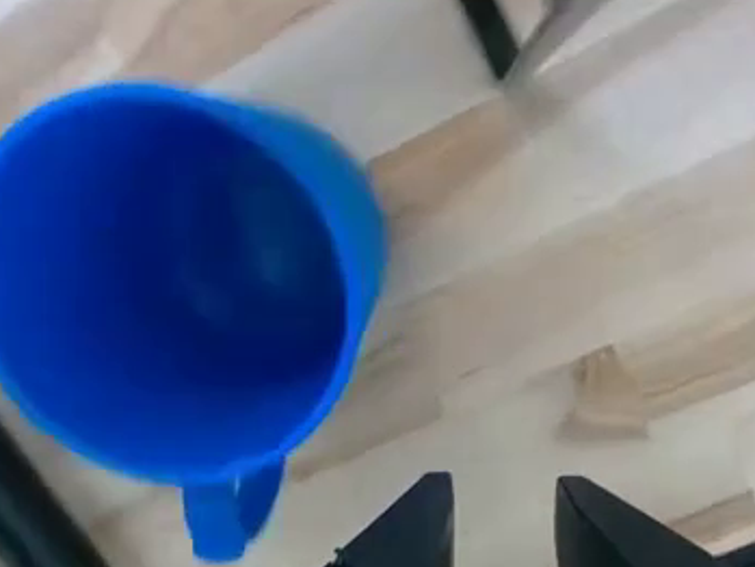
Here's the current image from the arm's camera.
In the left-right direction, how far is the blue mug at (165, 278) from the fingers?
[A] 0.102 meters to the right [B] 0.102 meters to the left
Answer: B
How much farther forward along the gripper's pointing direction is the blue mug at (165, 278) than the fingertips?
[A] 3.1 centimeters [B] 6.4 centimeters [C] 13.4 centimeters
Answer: C
